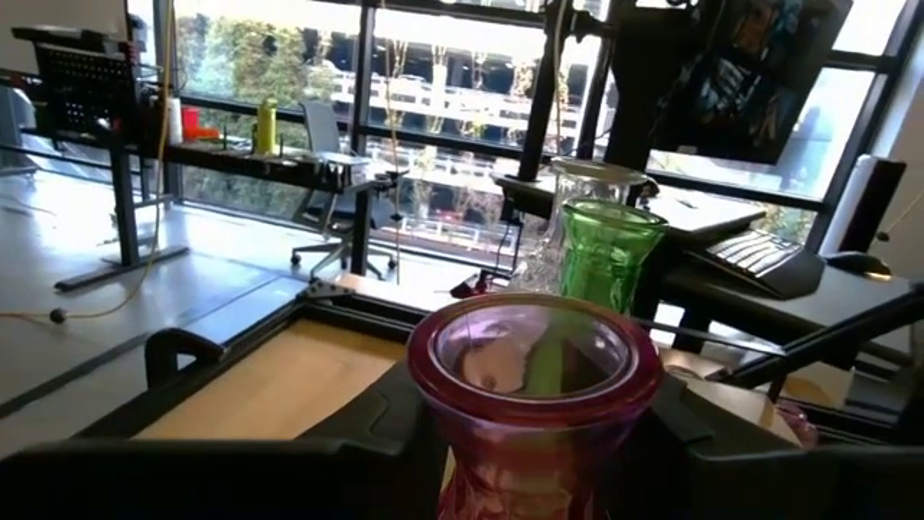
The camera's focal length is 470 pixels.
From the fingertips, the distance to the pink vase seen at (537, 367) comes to 1.8 centimeters.
